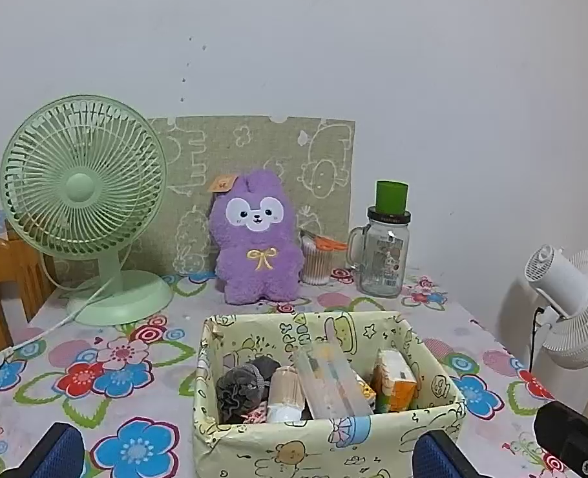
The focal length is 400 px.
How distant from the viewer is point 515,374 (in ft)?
1.475

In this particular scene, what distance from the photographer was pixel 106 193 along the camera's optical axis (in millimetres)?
437

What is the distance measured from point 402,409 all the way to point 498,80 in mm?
738

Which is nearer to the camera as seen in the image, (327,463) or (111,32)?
(327,463)

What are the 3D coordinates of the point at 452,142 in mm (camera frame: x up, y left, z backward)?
(204, -322, -750)

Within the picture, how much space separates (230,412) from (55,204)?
0.318 m

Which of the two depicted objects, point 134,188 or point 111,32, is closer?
point 134,188

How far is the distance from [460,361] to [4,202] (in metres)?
0.624

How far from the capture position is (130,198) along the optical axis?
458 millimetres

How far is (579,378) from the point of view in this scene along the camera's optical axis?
3.534ft

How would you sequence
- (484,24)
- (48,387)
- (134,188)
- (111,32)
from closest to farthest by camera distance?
(48,387), (134,188), (111,32), (484,24)

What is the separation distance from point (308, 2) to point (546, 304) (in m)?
0.765

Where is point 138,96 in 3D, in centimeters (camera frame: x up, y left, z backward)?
(25.3, 25.2, -61.0)

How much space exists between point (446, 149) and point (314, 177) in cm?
28.4

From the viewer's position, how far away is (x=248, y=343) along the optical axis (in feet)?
1.198

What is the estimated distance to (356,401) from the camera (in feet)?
0.909

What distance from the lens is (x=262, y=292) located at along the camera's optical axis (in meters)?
0.606

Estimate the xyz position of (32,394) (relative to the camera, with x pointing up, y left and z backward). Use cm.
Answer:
(-16.7, 29.5, -35.3)

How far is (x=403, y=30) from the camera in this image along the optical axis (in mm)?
667

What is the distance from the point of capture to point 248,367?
329 millimetres

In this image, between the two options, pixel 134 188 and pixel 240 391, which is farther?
pixel 134 188

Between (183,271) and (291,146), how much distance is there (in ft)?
0.990

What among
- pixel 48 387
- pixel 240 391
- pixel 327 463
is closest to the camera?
pixel 327 463
